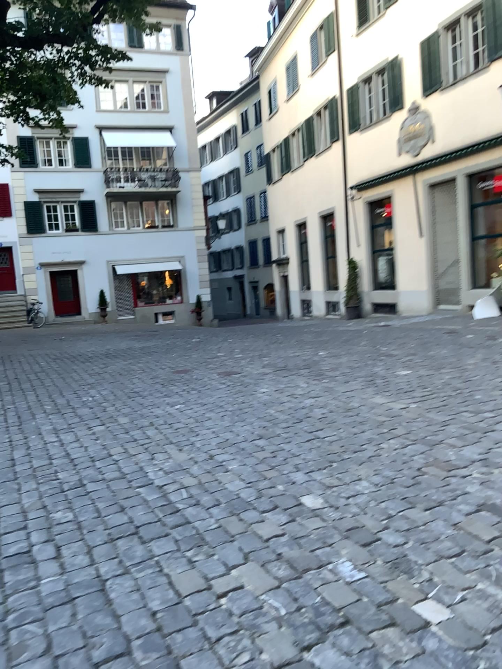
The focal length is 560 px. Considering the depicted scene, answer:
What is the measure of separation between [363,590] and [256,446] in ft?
6.21

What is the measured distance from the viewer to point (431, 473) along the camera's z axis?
334cm

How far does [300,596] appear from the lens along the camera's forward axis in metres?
2.19

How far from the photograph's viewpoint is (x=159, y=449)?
4082 millimetres

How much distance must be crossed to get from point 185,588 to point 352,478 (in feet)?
4.53

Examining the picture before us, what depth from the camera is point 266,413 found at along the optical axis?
4.97 meters

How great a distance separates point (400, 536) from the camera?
261 cm

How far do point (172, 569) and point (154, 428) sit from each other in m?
2.25

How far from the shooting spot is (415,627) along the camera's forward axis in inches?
77.2

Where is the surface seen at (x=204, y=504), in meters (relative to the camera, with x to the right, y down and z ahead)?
(-0.25, 0.98, 3.09)

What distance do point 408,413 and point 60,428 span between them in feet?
9.63

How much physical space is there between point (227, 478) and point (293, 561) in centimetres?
107

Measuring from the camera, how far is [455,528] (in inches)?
104

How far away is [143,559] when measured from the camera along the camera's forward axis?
99.9 inches

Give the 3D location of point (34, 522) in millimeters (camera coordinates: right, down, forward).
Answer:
(-1164, 1055, 3002)

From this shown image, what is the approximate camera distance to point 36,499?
3305 mm

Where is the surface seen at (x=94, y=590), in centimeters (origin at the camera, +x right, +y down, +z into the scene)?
(-65, 110, 232)
